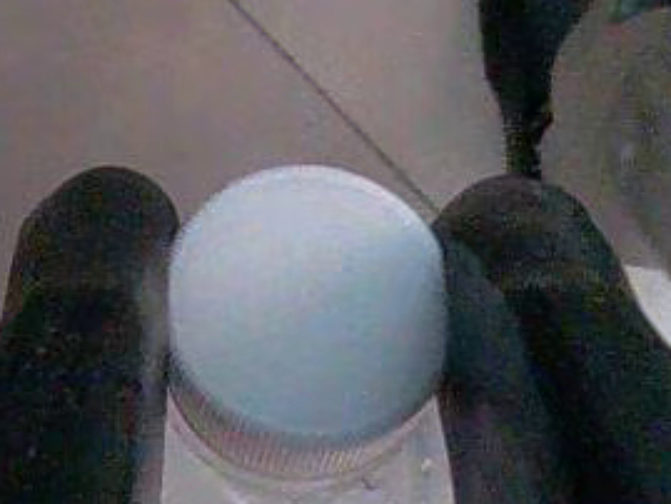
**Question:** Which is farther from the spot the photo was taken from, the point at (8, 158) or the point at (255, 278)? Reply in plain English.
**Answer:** Comparing how far the point at (8, 158) and the point at (255, 278) are from the camera, the farther is the point at (8, 158).

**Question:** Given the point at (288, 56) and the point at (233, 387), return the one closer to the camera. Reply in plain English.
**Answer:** Measured from the camera, the closer of the point at (288, 56) and the point at (233, 387) is the point at (233, 387).

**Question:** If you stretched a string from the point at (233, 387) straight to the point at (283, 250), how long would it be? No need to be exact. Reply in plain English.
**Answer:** A straight line from the point at (233, 387) to the point at (283, 250) would be 13 mm long.

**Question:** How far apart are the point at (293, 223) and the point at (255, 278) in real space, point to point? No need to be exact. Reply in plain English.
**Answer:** The point at (255, 278) lies at a distance from the point at (293, 223) of about 6 mm.

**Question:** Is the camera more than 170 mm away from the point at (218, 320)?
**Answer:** no

